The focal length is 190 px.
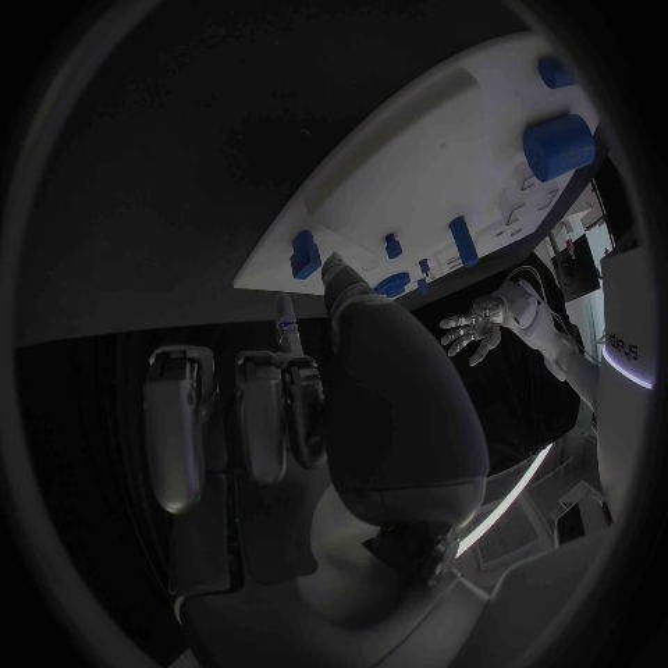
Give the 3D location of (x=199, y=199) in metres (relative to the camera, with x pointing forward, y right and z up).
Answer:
(0.085, -0.078, 0.065)

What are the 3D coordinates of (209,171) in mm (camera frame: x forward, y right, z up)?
(74, -65, 70)

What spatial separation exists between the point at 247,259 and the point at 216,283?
4.6 centimetres

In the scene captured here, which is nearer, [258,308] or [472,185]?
[472,185]

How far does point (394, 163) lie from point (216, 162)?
94 mm

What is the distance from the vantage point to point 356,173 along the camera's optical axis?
0.082m

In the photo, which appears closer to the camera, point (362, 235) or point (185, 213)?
point (185, 213)

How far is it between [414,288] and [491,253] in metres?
0.206

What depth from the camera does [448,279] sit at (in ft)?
1.478

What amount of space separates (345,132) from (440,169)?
0.199 feet

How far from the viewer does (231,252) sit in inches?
5.52

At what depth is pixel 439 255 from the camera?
0.792ft

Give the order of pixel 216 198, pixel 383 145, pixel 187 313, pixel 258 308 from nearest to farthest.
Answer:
pixel 383 145 → pixel 216 198 → pixel 187 313 → pixel 258 308

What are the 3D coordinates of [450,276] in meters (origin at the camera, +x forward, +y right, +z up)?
(0.420, 0.317, 0.121)

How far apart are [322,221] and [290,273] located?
0.305 ft

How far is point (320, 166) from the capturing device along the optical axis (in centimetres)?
9.2

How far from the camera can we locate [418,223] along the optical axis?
0.139 meters

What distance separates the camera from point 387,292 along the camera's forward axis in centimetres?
31.5

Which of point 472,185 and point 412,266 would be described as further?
point 412,266

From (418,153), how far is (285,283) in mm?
172

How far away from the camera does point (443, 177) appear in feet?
0.307

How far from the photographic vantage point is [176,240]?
0.101 metres

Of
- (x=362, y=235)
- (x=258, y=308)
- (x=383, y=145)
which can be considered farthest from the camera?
(x=258, y=308)
